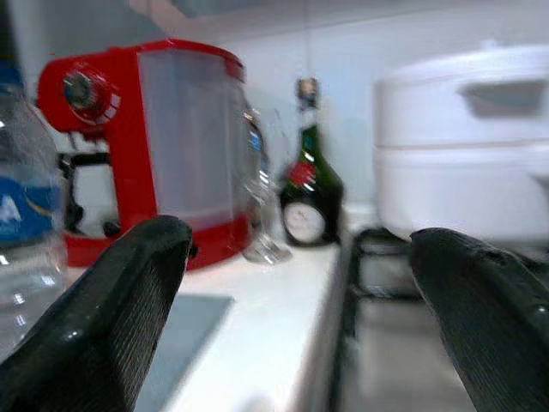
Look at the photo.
Need to know how much deeper the red coffee machine at (146, 146) is than point (509, 93). [cm]

13.8 cm.

What's the range from the camera to point (322, 260) in cm?

43.7 cm.

Could you estimate how far the dark green bottle at (307, 184) is from the camera in cm?

47.3 cm.

How far is point (125, 172) from where the picture was taken in cm?

41.7 cm.

I need to know: is point (158, 127) over 52 cm from the camera?

No.

Looking at this photo, what's the depth of point (410, 170) in cm?

32.3 cm.

Range to point (312, 300) in cm?

32.9 cm.

Would you say point (416, 140) sits under 20 cm away from the camera?

No.

